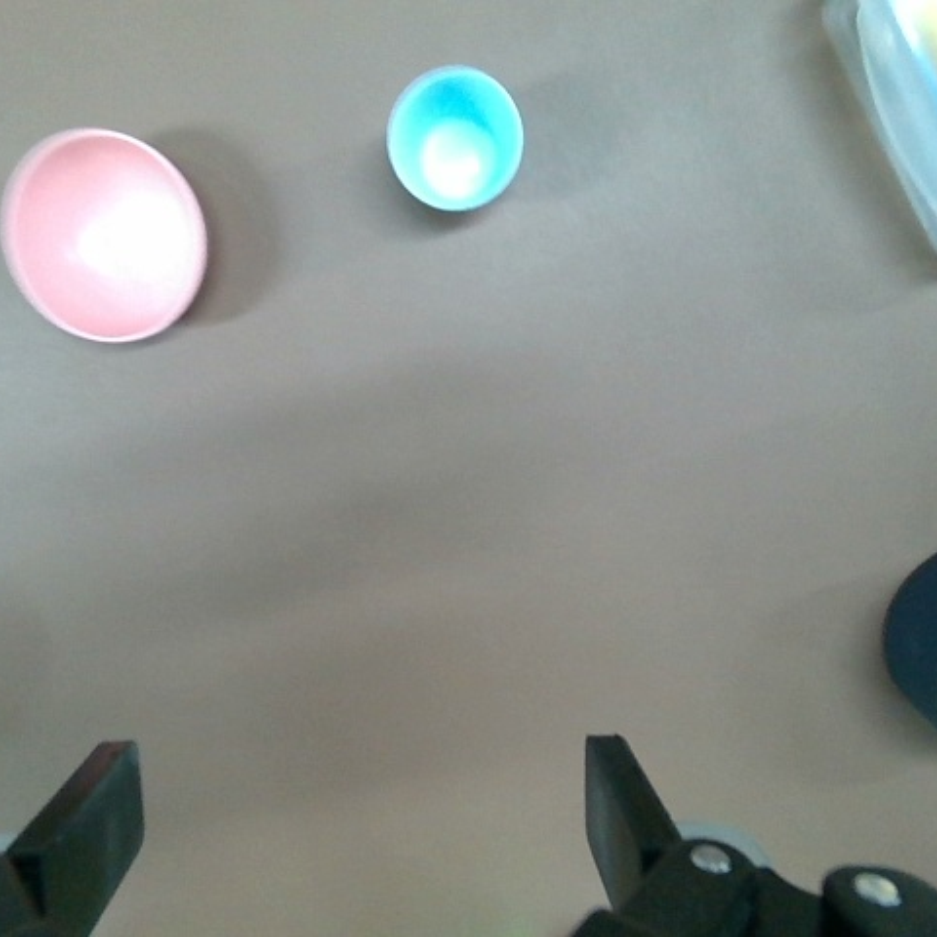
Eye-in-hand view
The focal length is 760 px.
Input: Quick check: fingertips to the blue bowl at column 453, row 131, along the approach axis, how far? Give it in m. Roughly is fine.
Output: Around 0.37 m to go.
Input: Where is the blue bowl at column 453, row 131 left-right relative to the gripper fingers, and how far? Give it in m. Roughly is fine.
Output: From here, 0.04 m right.
